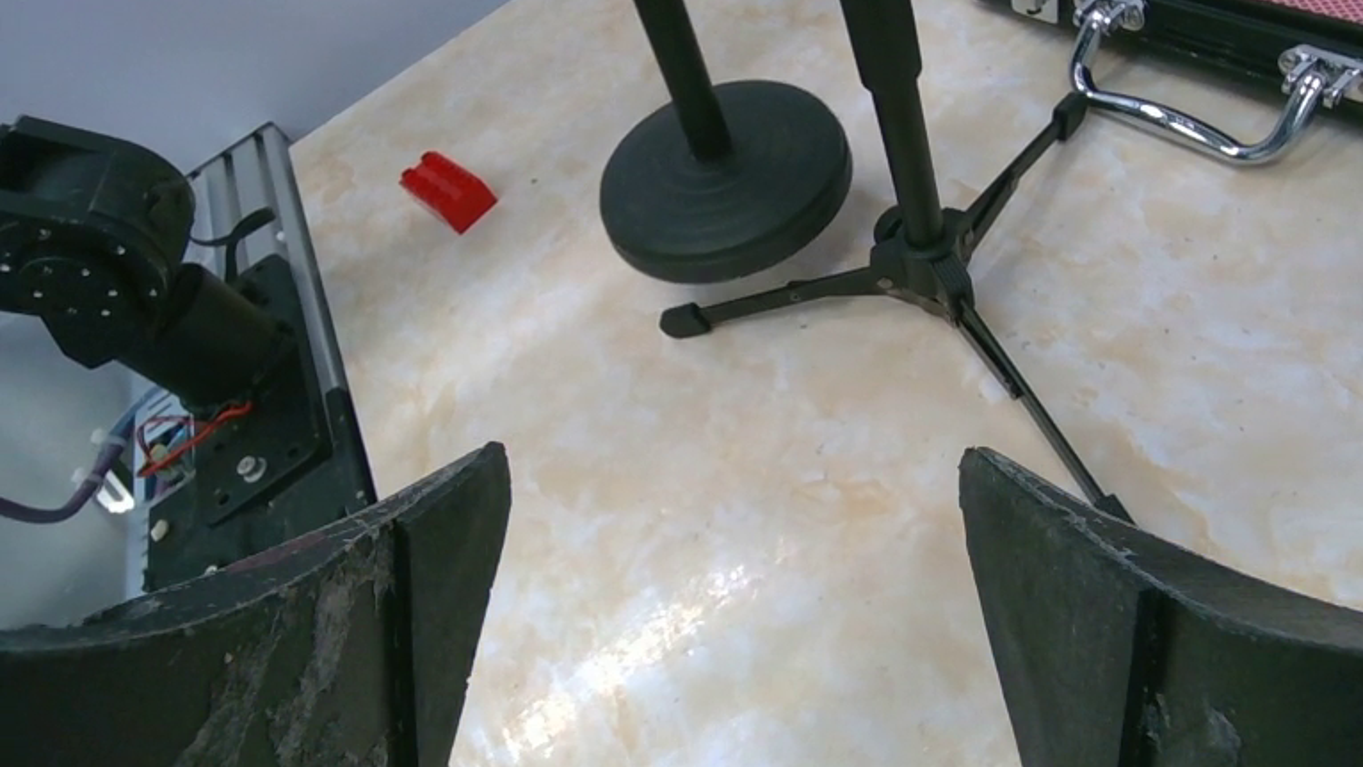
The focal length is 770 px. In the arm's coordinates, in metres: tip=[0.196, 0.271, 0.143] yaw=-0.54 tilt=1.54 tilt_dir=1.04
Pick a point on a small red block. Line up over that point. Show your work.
Small red block: pixel (436, 180)
Spot straight below the gripper: (868, 667)
Error right in the picture ≈ -0.231 m
Error up in the picture ≈ 0.300 m
Picture right, in the arm's axes = (cos(yaw), sin(yaw)) = (cos(-0.54), sin(-0.54)) = (0.858, -0.514)
Picture up, in the arm's axes = (-sin(yaw), cos(yaw)) = (0.514, 0.858)
Move = error right · picture right + error up · picture up = -0.231 · (0.858, -0.514) + 0.300 · (0.514, 0.858) = (-0.044, 0.376) m
Goal = tip + move = (0.196, 0.271) + (-0.044, 0.376) = (0.152, 0.647) m
Length of the move = √((-0.044)² + 0.376²) = 0.379 m
Already lined up (within 0.02 m)? 0.379 ≥ 0.02, so no
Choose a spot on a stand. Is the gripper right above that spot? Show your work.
Stand: pixel (929, 234)
Spot straight below the gripper: (868, 667)
Error right in the picture ≈ 0.045 m
Error up in the picture ≈ 0.129 m
Picture right, in the arm's axes = (cos(yaw), sin(yaw)) = (cos(-0.54), sin(-0.54)) = (0.858, -0.514)
Picture up, in the arm's axes = (-sin(yaw), cos(yaw)) = (0.514, 0.858)
Move = error right · picture right + error up · picture up = 0.045 · (0.858, -0.514) + 0.129 · (0.514, 0.858) = (0.105, 0.088) m
Goal = tip + move = (0.196, 0.271) + (0.105, 0.088) = (0.301, 0.359) m
Length of the move = √(0.105² + 0.088²) = 0.137 m
Lined up (within 0.02 m)? 0.137 ≥ 0.02, so no
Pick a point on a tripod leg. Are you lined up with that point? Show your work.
Tripod leg: pixel (689, 319)
Spot straight below the gripper: (868, 667)
Error right in the picture ≈ -0.063 m
Error up in the picture ≈ 0.151 m
Picture right, in the arm's axes = (cos(yaw), sin(yaw)) = (cos(-0.54), sin(-0.54)) = (0.858, -0.514)
Picture up, in the arm's axes = (-sin(yaw), cos(yaw)) = (0.514, 0.858)
Move = error right · picture right + error up · picture up = -0.063 · (0.858, -0.514) + 0.151 · (0.514, 0.858) = (0.024, 0.162) m
Goal = tip + move = (0.196, 0.271) + (0.024, 0.162) = (0.220, 0.433) m
Length of the move = √(0.024² + 0.162²) = 0.164 m
Lined up (within 0.02 m)? 0.164 ≥ 0.02, so no
